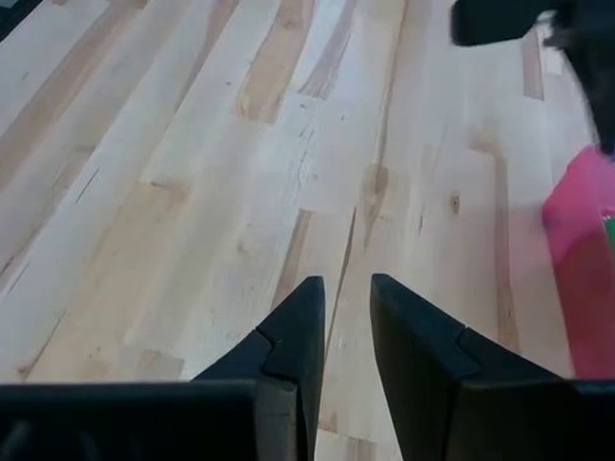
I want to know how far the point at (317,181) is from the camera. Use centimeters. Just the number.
35.3
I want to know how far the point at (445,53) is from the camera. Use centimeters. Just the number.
46.1
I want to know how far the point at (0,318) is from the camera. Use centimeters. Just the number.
27.1
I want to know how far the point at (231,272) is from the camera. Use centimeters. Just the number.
30.4
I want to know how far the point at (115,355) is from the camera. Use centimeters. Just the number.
26.8
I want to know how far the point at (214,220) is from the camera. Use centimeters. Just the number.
32.4
